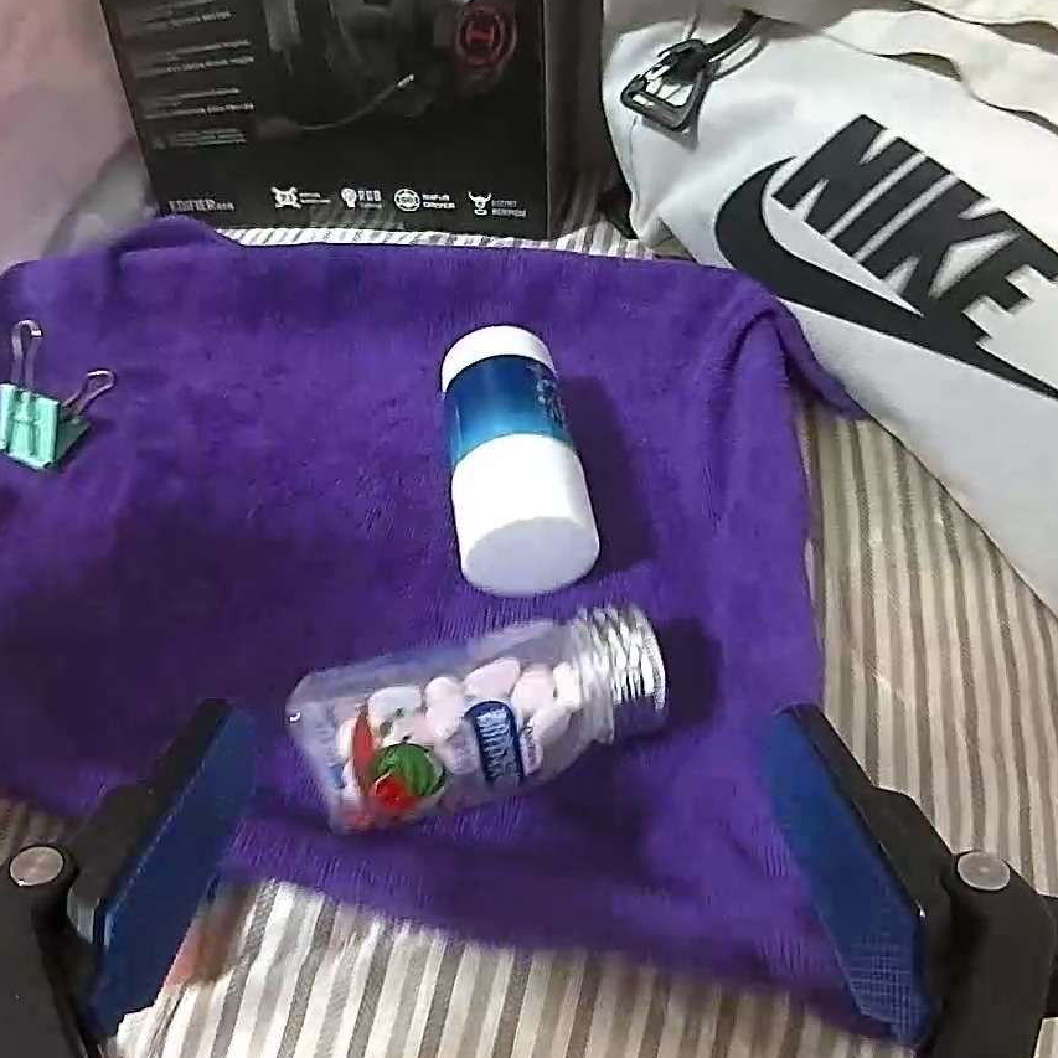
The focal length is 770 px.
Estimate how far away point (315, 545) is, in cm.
22.0
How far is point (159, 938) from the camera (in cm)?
7.2
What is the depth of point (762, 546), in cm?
18.0
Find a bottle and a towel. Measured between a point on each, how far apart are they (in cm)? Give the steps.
Bottle: at (407, 737), depth ≈ 15.1 cm
Towel: at (248, 519), depth ≈ 22.7 cm
Offset in the image plane ≈ 7.4 cm
Depth offset = 22.7 − 15.1 = 7.6 cm
Straight-line distance = √(offset in the image plane² + depth offset²) = √(7.4² + 7.6²) = 10.6 cm
